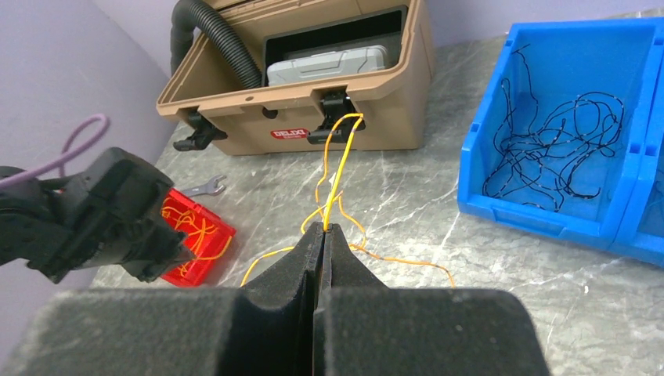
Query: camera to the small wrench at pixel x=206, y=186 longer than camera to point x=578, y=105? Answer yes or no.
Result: yes
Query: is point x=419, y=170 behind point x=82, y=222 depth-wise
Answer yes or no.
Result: yes
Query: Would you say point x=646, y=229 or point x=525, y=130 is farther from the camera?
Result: Of point x=646, y=229 and point x=525, y=130, the more distant from the viewpoint is point x=525, y=130.
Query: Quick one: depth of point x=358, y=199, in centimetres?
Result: Point x=358, y=199 appears at a camera distance of 53.1 centimeters.
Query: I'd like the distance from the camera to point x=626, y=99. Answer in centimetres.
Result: The depth of point x=626, y=99 is 42.4 centimeters.
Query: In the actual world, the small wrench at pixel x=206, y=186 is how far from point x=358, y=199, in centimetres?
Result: Between the small wrench at pixel x=206, y=186 and point x=358, y=199, the distance is 34.3 centimeters.
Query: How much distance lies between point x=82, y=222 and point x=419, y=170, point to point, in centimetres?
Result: distance from point x=82, y=222 to point x=419, y=170 is roughly 41.6 centimeters
